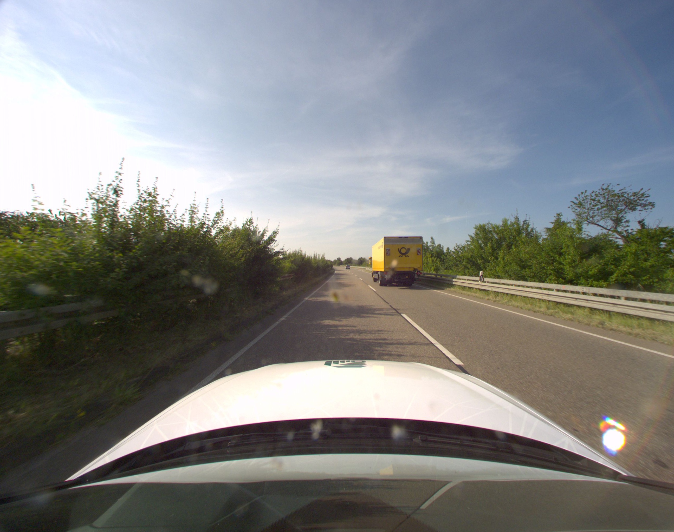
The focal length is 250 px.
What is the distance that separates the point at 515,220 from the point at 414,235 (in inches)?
339

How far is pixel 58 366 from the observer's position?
3.25m

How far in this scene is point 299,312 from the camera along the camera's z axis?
849 cm

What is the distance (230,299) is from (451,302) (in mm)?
8344

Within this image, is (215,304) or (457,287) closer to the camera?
(215,304)

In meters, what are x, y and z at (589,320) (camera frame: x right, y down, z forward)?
(6.34, 1.42, 6.44)

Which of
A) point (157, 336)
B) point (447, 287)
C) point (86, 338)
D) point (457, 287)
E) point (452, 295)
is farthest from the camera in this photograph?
point (447, 287)

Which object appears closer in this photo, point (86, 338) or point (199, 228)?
point (86, 338)

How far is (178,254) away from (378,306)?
6627 mm

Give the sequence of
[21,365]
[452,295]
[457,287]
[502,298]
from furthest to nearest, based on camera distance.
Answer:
[457,287]
[452,295]
[502,298]
[21,365]

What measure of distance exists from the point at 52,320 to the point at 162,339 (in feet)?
5.24

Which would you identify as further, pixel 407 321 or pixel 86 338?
pixel 407 321

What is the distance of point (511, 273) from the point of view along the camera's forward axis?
47.3 ft

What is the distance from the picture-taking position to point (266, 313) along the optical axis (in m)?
7.91

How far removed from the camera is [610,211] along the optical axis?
73.5 ft

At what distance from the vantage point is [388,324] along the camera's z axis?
258 inches

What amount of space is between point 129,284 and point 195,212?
229 cm

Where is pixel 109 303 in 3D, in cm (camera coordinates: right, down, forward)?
(-302, 50, 328)

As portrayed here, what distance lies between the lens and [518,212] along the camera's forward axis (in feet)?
61.8

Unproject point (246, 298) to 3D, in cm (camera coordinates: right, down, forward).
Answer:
(-334, 117, 890)

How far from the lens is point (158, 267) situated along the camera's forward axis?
166 inches

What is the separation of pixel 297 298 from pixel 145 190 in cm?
756

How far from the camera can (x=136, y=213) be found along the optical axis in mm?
5504
